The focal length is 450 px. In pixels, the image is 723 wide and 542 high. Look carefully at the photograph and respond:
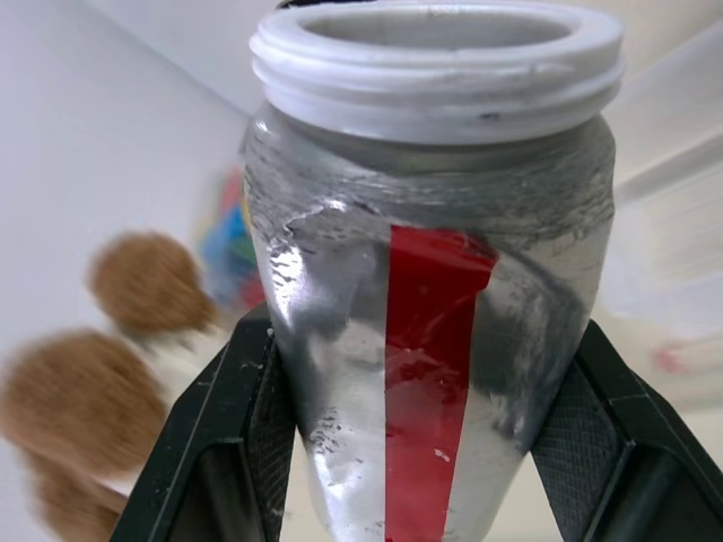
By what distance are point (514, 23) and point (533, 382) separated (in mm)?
53

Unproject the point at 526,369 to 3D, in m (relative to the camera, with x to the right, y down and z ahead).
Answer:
(0.023, 0.014, 0.062)

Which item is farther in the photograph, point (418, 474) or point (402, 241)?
point (418, 474)

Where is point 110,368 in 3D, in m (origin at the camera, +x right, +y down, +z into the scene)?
(-0.136, 0.053, 0.239)

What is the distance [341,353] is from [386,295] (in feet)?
0.039

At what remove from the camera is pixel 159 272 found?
11.38 inches

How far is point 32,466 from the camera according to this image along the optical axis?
291 millimetres

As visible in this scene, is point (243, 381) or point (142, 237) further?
point (142, 237)

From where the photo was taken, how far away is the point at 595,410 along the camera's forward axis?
0.062 meters

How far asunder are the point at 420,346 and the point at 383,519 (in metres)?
0.046

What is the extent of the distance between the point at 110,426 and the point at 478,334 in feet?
0.793

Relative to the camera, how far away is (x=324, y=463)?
0.079 metres

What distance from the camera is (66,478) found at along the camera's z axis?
0.285 metres

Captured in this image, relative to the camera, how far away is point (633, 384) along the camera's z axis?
0.207 ft

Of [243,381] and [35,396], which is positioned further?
[35,396]

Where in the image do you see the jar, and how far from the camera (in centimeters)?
(435, 305), 5.5 centimeters

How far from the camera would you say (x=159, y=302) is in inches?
11.20

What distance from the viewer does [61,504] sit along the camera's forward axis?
11.31 inches
